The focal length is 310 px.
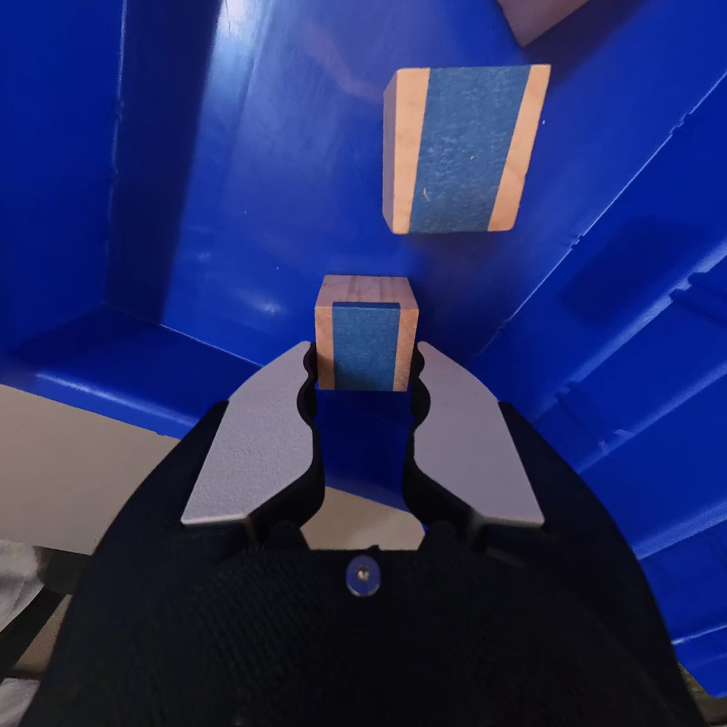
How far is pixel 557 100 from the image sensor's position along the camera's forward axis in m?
0.109

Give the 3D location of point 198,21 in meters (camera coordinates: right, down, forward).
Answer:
(-0.053, -0.110, 0.098)

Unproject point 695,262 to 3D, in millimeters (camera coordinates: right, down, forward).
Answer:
(101, -31, 93)

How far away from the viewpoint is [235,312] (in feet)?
0.507

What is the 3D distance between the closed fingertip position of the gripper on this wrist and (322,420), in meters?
0.050

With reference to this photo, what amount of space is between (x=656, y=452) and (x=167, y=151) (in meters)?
0.195

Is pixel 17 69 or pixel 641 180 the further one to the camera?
pixel 641 180

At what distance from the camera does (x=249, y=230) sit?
0.133 meters

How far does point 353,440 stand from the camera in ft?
0.547

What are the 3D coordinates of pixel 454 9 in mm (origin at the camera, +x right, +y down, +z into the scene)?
(29, -113, 97)

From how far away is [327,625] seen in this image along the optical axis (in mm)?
45

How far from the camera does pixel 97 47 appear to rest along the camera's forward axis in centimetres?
9.4

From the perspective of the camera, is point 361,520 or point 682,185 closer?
point 682,185

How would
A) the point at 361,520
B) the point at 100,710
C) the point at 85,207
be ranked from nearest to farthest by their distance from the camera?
1. the point at 100,710
2. the point at 85,207
3. the point at 361,520

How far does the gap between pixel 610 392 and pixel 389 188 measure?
0.327 feet

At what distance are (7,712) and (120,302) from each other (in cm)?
64.2

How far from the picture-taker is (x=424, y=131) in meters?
0.082

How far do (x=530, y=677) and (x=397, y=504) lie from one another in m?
0.126

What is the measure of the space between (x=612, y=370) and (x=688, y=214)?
0.055 m

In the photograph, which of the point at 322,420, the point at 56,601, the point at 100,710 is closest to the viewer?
the point at 100,710

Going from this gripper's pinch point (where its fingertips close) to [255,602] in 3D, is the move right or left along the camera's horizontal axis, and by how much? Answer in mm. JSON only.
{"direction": "left", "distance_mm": 17}

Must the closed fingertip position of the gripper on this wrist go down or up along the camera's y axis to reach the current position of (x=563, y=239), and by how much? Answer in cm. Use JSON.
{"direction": "up", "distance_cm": 4.7}

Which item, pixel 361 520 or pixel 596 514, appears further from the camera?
pixel 361 520

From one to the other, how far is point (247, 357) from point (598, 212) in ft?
0.586

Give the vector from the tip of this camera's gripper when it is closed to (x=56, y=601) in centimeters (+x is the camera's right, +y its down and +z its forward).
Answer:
(-48.4, 38.3, 33.7)

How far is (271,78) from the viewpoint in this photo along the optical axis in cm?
10.6

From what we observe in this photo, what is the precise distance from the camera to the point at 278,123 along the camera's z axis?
4.44 inches
